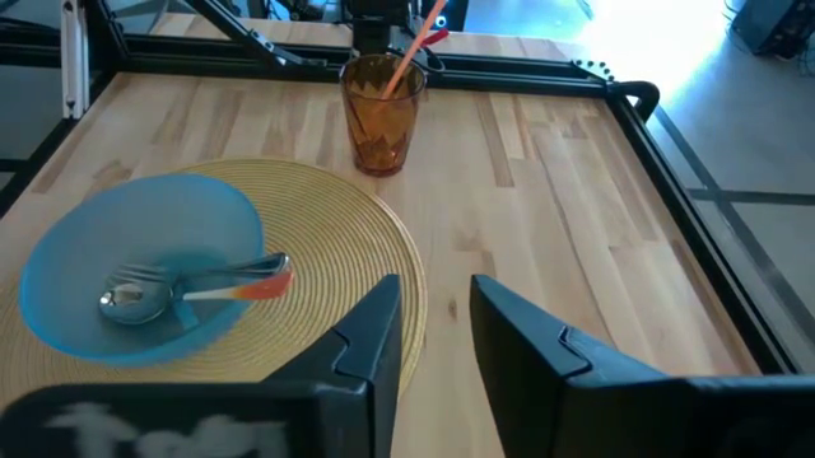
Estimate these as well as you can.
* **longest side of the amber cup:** 5.1 inches
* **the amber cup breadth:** 3.0 inches
